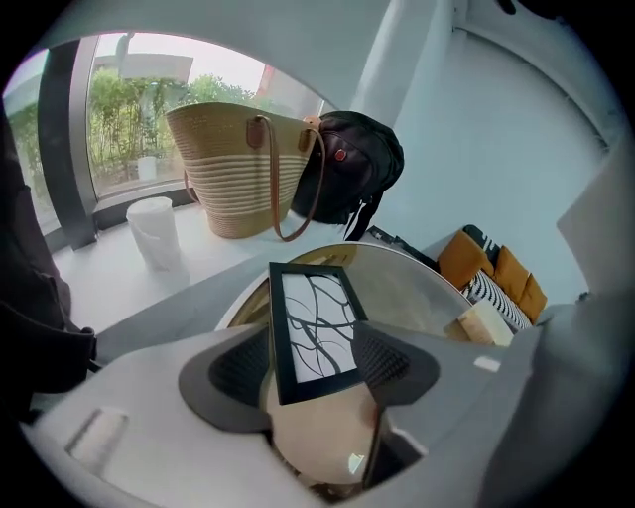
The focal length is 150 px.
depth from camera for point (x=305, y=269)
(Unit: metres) 0.16
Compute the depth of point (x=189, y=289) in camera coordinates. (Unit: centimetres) 20
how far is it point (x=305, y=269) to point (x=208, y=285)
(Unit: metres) 0.19
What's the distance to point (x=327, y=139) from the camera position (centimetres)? 35
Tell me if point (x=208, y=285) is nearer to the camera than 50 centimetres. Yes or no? Yes
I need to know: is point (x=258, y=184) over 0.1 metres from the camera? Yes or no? Yes
